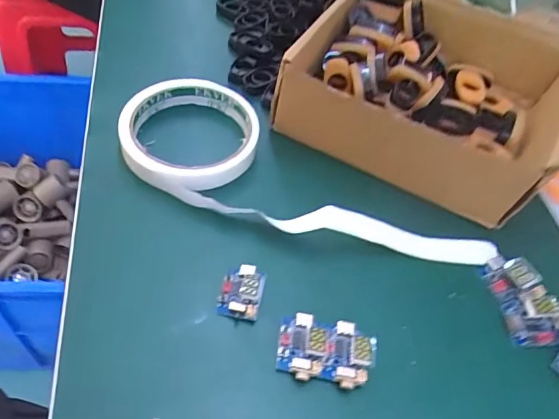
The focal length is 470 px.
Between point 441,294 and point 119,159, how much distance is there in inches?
8.33

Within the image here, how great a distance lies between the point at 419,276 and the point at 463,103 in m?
0.143

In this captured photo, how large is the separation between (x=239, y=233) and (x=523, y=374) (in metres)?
0.164

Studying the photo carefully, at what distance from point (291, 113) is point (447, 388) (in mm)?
185

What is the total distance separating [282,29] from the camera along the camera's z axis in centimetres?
39.4

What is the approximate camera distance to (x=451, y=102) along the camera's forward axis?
351 millimetres

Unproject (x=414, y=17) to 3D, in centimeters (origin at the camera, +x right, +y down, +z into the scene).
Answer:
(9.7, -14.1, 36.7)

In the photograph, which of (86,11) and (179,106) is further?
(86,11)

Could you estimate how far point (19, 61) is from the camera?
0.955 m

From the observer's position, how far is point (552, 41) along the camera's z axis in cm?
36.0

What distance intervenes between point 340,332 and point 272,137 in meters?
0.154

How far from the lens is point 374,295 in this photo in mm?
262

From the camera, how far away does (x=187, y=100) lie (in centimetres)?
33.7

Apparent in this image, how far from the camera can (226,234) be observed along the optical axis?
0.912 feet

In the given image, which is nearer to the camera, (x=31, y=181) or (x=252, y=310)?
(x=252, y=310)

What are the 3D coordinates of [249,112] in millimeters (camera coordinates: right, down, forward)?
(-21, -66, 321)

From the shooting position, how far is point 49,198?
36.45 inches

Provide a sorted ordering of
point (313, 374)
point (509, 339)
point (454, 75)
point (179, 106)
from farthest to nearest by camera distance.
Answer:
point (454, 75), point (179, 106), point (509, 339), point (313, 374)

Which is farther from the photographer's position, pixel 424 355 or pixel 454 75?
pixel 454 75

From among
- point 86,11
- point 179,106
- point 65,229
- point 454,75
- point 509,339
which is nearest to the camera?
point 509,339

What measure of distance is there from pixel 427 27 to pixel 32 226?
0.831 m

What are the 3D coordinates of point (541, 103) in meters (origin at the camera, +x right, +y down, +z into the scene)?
(0.188, -0.076, 0.373)

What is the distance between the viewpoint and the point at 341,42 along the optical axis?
0.354 meters
